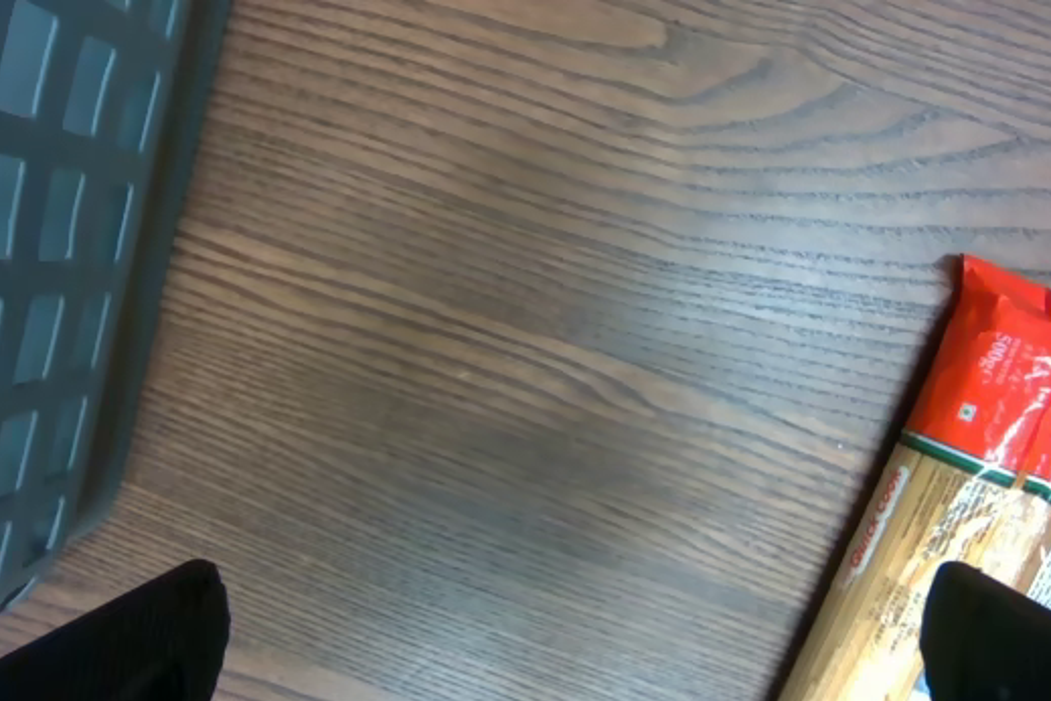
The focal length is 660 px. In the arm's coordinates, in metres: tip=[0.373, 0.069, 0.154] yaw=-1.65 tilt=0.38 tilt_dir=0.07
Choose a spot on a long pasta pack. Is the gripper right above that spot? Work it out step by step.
Long pasta pack: pixel (1041, 438)
Spot straight below the gripper: (589, 421)
Gap right in the picture ≈ 0.151 m
Gap up in the picture ≈ 0.001 m
Picture right, in the arm's axes = (cos(yaw), sin(yaw)) = (cos(-1.65), sin(-1.65)) = (-0.079, -0.997)
Picture up, in the arm's axes = (-sin(yaw), cos(yaw)) = (0.997, -0.079)
Move = gap right · picture right + gap up · picture up = 0.151 · (-0.079, -0.997) + 0.001 · (0.997, -0.079) = (-0.011, -0.151) m
Target = tip + move = (0.373, 0.069) + (-0.011, -0.151) = (0.362, -0.082) m
Distance to move = √((-0.011)² + (-0.151)²) = 0.151 m
Lined up (within 0.02 m)? 0.151 ≥ 0.02, so no
